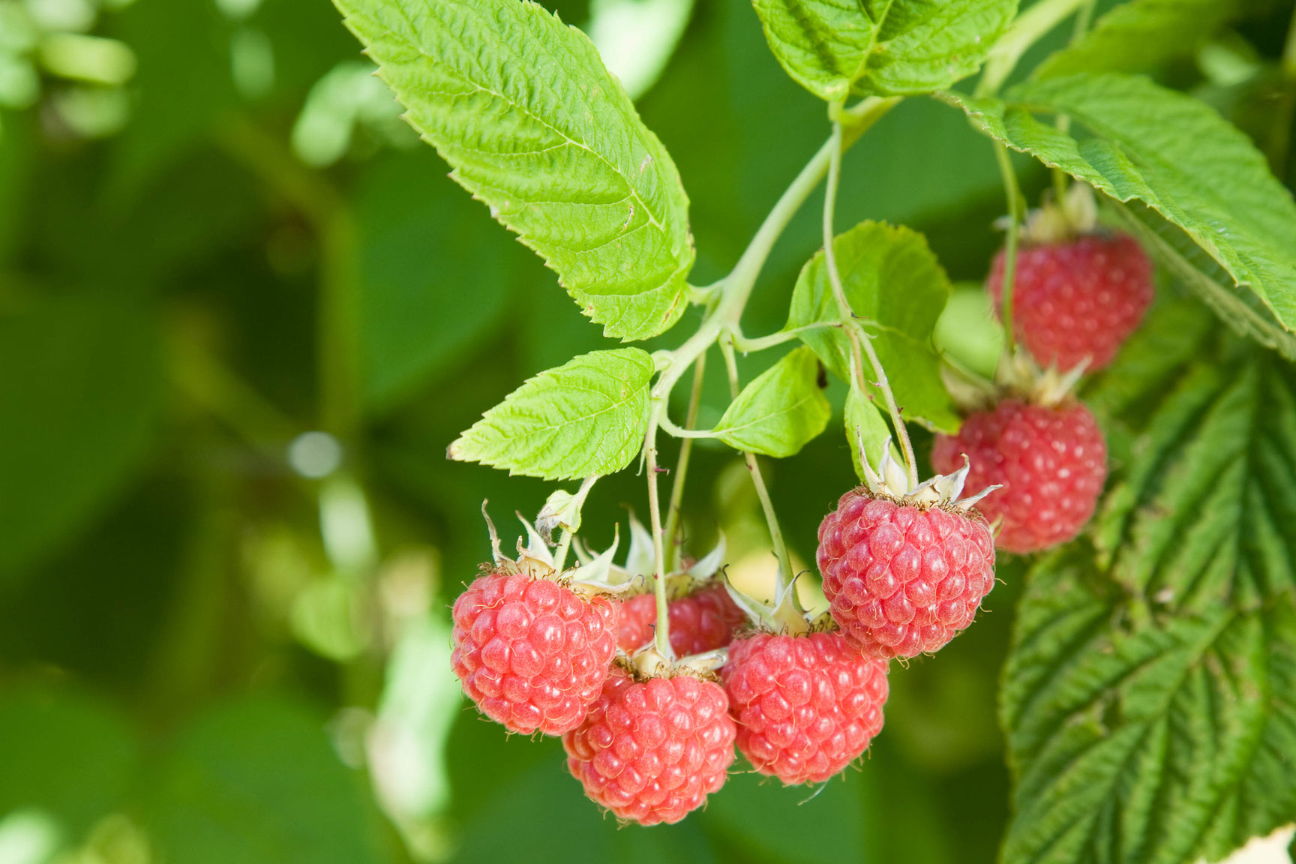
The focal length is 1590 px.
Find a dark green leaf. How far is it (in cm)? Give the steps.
Pixel: (885, 311)
Opposite edges: (842, 234), (946, 430)
Apparent size = √((946 - 842)² + (430 - 234)²) = 222 px
Physical size ≈ 2.6 cm
Distance from the camera = focal length × physical size / apparent size = 1590 × 2.6 / 222 = 18.6 cm
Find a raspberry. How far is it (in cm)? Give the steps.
Pixel: (1031, 469)
Opposite edges: (964, 423), (1093, 512)
Apparent size = √((1093 - 964)² + (512 - 423)²) = 157 px
Physical size ≈ 2.0 cm
Distance from the camera = focal length × physical size / apparent size = 1590 × 2.0 / 157 = 20.3 cm
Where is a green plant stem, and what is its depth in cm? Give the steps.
Pixel: (850, 313)
Opposite edges: (835, 121), (908, 487)
Apparent size = √((908 - 835)² + (487 - 121)²) = 373 px
Physical size ≈ 4.0 cm
Distance from the camera = focal length × physical size / apparent size = 1590 × 4.0 / 373 = 17.1 cm
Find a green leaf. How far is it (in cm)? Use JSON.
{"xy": [1213, 219], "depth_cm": 17.0}
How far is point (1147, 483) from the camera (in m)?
0.23
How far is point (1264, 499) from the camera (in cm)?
22.5
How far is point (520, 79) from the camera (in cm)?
16.2
